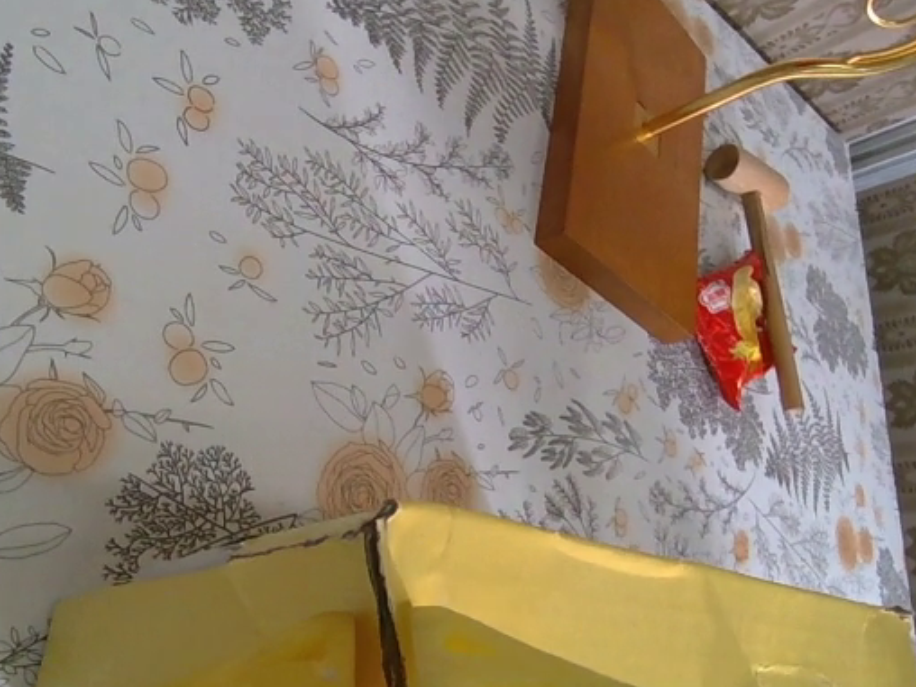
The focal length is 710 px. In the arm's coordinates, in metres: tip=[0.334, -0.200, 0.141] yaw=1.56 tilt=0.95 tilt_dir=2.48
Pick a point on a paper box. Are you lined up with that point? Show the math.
Paper box: pixel (657, 615)
Going straight down, the gripper lands at: (385, 647)
Gap right in the picture: about 0.060 m
Gap up in the picture: about 0.001 m
Picture right, in the arm's axes = (cos(yaw), sin(yaw)) = (cos(1.56), sin(1.56)) = (0.011, 1.000)
Picture up, in the arm's axes = (-sin(yaw), cos(yaw)) = (-1.000, 0.011)
Move = gap right * picture right + gap up * picture up = 0.060 * (0.011, 1.000) + 0.001 * (-1.000, 0.011) = (0.000, 0.060) m
New position = tip + move = (0.334, -0.200) + (0.000, 0.060) = (0.334, -0.140) m
Length of the move = sqrt(0.000^2 + 0.060^2) = 0.060 m
Lined up (within 0.02 m)? 0.060 >= 0.02, so no
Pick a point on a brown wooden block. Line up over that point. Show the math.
Brown wooden block: pixel (628, 155)
Going straight down, the gripper lands at: (385, 647)
Gap right in the picture: about 0.257 m
Gap up in the picture: about 0.224 m
Picture right, in the arm's axes = (cos(yaw), sin(yaw)) = (cos(1.56), sin(1.56)) = (0.011, 1.000)
Picture up, in the arm's axes = (-sin(yaw), cos(yaw)) = (-1.000, 0.011)
Move = gap right * picture right + gap up * picture up = 0.257 * (0.011, 1.000) + 0.224 * (-1.000, 0.011) = (-0.221, 0.259) m
New position = tip + move = (0.334, -0.200) + (-0.221, 0.259) = (0.113, 0.059) m
Length of the move = sqrt((-0.221)^2 + 0.259^2) = 0.340 m
Lined up before the move (within 0.02 m)? 0.340 >= 0.02, so no
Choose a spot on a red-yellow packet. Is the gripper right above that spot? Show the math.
Red-yellow packet: pixel (736, 325)
Going straight down, the gripper lands at: (385, 647)
Gap right in the picture: about 0.355 m
Gap up in the picture: about 0.148 m
Picture right, in the arm's axes = (cos(yaw), sin(yaw)) = (cos(1.56), sin(1.56)) = (0.011, 1.000)
Picture up, in the arm's axes = (-sin(yaw), cos(yaw)) = (-1.000, 0.011)
Move = gap right * picture right + gap up * picture up = 0.355 * (0.011, 1.000) + 0.148 * (-1.000, 0.011) = (-0.144, 0.357) m
New position = tip + move = (0.334, -0.200) + (-0.144, 0.357) = (0.190, 0.157) m
Length of the move = sqrt((-0.144)^2 + 0.357^2) = 0.385 m
Lined up (within 0.02 m)? 0.385 >= 0.02, so no
